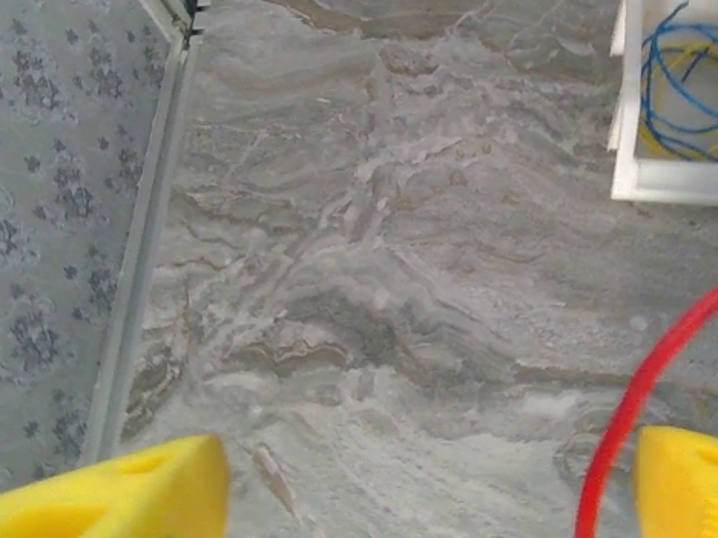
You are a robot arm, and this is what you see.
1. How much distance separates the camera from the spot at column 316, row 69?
52.2 centimetres.
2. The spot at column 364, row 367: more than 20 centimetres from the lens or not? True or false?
True.
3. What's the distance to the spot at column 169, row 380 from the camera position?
44.9 centimetres.
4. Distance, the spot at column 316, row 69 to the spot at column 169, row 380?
28.1 centimetres.
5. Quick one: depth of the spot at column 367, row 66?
51.1 centimetres.
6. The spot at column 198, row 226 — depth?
49.0 centimetres.
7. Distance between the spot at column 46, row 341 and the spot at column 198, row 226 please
13.5 centimetres.
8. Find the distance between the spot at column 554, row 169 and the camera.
44.2 centimetres.
